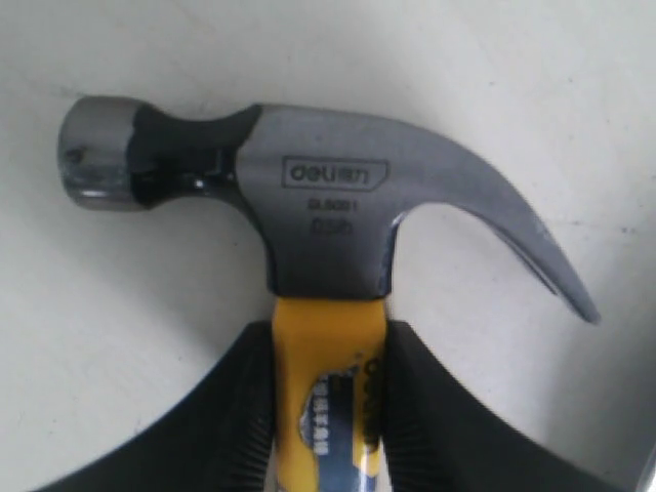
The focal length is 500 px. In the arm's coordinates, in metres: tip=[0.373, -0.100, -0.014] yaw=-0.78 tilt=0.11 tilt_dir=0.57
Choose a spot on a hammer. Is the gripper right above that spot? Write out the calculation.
Hammer: pixel (328, 205)
Spot straight below the gripper: (333, 357)
Gap right in the image ≈ -0.001 m
Gap up in the image ≈ 0.040 m
Image right, in the arm's axes = (cos(yaw), sin(yaw)) = (cos(-0.78), sin(-0.78)) = (0.711, -0.703)
Image up, in the arm's axes = (-sin(yaw), cos(yaw)) = (0.703, 0.711)
Move = gap right × image right + gap up × image up = -0.001 × (0.711, -0.703) + 0.040 × (0.703, 0.711) = (0.027, 0.029) m
Target = tip + move = (0.373, -0.100) + (0.027, 0.029) = (0.400, -0.071) m
Distance to move = √(0.027² + 0.029²) = 0.040 m
Lined up (within 0.02 m)? 0.040 ≥ 0.02, so no
